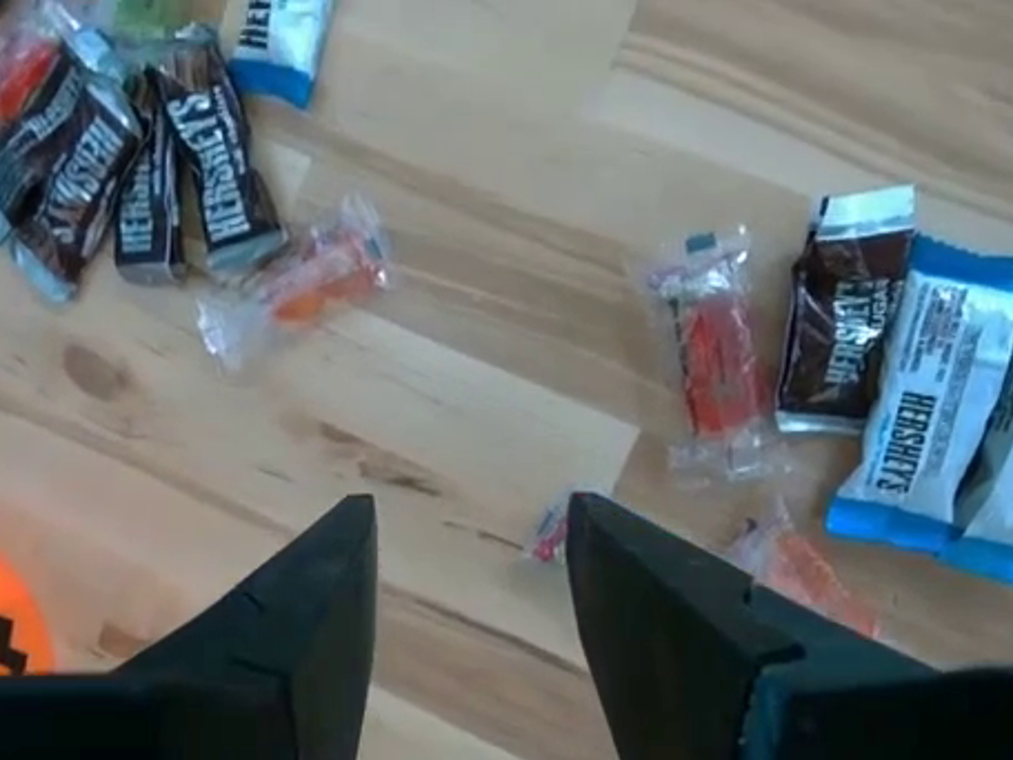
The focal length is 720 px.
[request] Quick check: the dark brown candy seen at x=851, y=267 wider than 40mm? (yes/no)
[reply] no
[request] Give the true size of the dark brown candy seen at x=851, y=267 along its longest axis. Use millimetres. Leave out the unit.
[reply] 72
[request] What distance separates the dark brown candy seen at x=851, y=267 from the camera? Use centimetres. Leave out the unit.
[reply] 21.3
